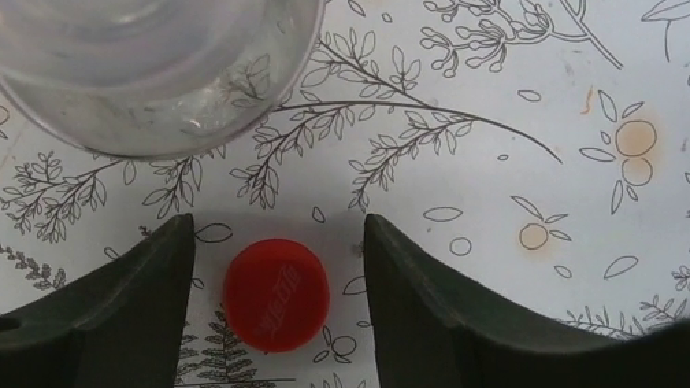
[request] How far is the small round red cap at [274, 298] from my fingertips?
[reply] 1.9 centimetres, roughly.
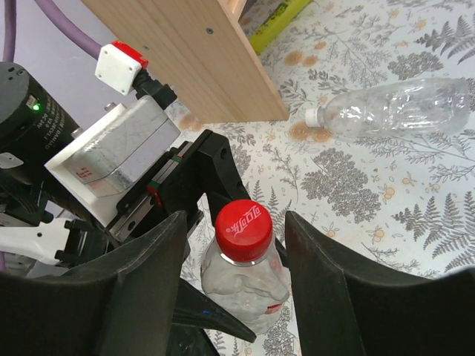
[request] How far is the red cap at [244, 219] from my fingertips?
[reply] 0.5 centimetres, roughly.
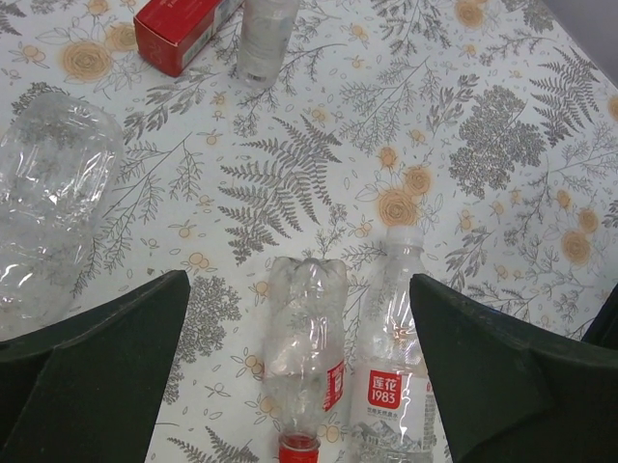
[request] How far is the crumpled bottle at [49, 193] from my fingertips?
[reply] 22.2 centimetres, roughly.
